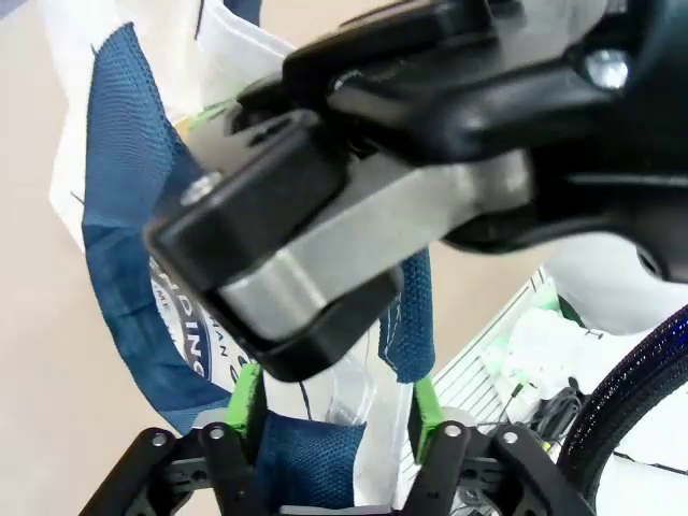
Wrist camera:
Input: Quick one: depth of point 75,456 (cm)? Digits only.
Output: 29.5
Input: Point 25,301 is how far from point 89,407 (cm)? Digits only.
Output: 11.8
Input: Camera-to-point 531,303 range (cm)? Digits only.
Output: 71.1
